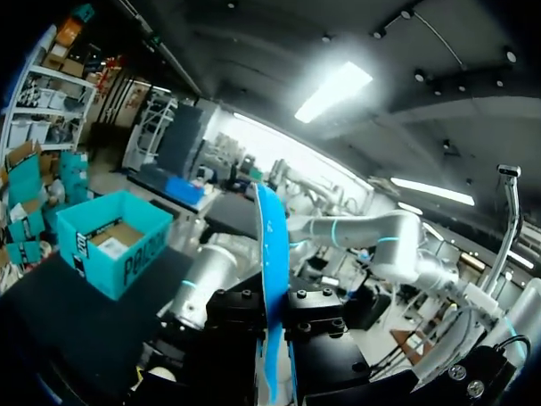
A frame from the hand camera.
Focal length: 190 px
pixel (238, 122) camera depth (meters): 4.84
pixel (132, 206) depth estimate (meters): 0.70
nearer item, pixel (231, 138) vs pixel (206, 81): pixel (206, 81)
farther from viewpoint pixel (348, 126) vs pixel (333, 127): pixel (333, 127)
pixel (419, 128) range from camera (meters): 2.20
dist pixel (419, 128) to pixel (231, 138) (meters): 4.44
